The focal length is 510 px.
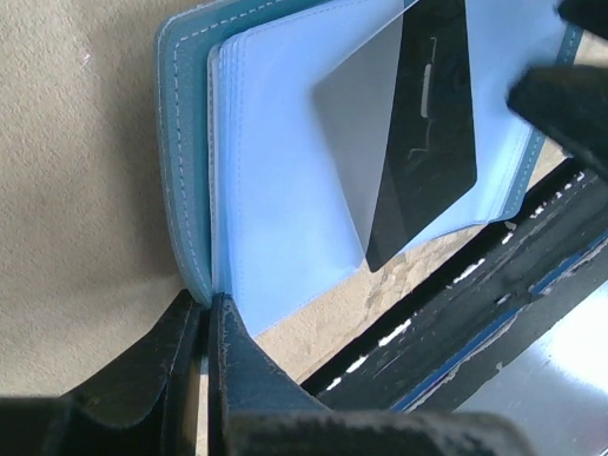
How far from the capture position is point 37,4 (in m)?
0.095

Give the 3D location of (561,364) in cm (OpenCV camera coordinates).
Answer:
(18.0, 9.6, 38.5)

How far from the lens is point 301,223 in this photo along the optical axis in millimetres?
145

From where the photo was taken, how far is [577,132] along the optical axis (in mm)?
122

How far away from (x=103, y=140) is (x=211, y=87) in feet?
0.119

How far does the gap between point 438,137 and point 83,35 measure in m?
0.108

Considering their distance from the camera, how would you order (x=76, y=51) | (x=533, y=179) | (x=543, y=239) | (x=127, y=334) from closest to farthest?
(x=76, y=51), (x=127, y=334), (x=533, y=179), (x=543, y=239)

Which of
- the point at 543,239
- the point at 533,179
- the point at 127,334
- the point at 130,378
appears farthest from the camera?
the point at 543,239

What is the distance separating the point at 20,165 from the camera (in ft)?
0.360

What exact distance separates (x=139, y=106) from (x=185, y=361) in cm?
6.3

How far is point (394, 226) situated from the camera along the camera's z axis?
6.83 inches

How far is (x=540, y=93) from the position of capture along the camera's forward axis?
12.1 cm

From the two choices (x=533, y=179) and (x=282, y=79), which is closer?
(x=282, y=79)

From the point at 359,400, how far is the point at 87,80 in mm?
204

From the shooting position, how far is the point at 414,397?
0.285m

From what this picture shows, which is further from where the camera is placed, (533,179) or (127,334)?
(533,179)

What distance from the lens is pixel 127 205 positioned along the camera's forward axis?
0.433ft

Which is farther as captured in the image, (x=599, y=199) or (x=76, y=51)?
(x=599, y=199)

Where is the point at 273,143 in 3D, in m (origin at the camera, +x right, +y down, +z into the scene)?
(-0.008, -0.021, 0.123)

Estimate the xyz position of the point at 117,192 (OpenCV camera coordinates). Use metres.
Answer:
(-0.049, -0.009, 0.128)

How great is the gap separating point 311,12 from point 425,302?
0.166m

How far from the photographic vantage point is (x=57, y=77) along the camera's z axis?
10.5 centimetres

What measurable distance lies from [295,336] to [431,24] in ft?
0.413
